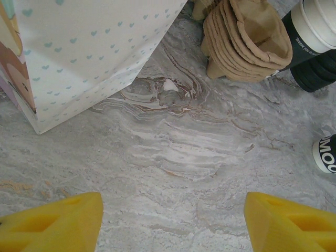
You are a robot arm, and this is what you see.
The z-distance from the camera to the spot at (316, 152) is 36.6 cm.
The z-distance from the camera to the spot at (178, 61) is 29.1 cm.
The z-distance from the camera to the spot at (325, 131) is 41.9 cm.
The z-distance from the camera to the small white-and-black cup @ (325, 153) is 35.2 cm.
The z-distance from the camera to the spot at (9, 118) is 17.8 cm.
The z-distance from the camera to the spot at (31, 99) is 12.2 cm.
